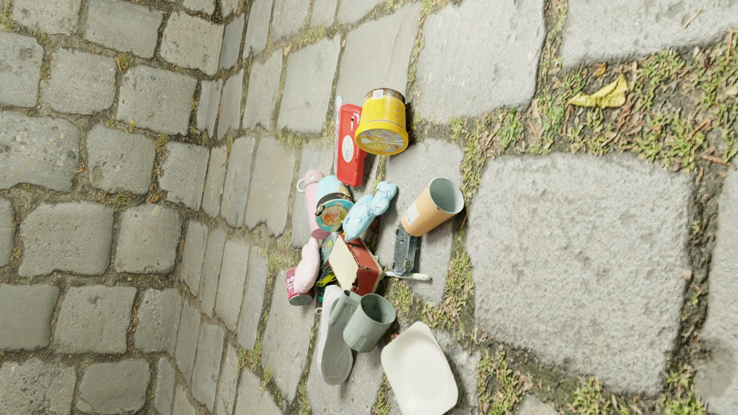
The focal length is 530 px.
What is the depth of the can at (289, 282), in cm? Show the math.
Edge pixels: (292, 267), (302, 305)
Physical span parallel to the image plane ~ 11.0 cm
Apparent span = sqrt((302 - 292)**2 + (305 - 267)**2) = 39 px
Distance = focal length * physical span / apparent span = 530 * 11.0 / 39 = 149.5 cm
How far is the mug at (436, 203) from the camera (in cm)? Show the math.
Edge pixels: (408, 233), (456, 185)
Physical span parallel to the image plane ~ 13.2 cm
Apparent span = sqrt((456 - 408)**2 + (233 - 185)**2) = 68 px
Distance = focal length * physical span / apparent span = 530 * 13.2 / 68 = 102.9 cm
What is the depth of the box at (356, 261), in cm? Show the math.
Edge pixels: (339, 234), (369, 293)
Physical span parallel to the image plane ~ 15.1 cm
Apparent span = sqrt((369 - 339)**2 + (293 - 234)**2) = 66 px
Distance = focal length * physical span / apparent span = 530 * 15.1 / 66 = 121.3 cm
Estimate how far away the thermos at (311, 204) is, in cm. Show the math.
Edge pixels: (310, 170), (316, 239)
Physical span parallel to the image plane ~ 19.2 cm
Apparent span = sqrt((316 - 310)**2 + (239 - 170)**2) = 69 px
Distance = focal length * physical span / apparent span = 530 * 19.2 / 69 = 147.5 cm
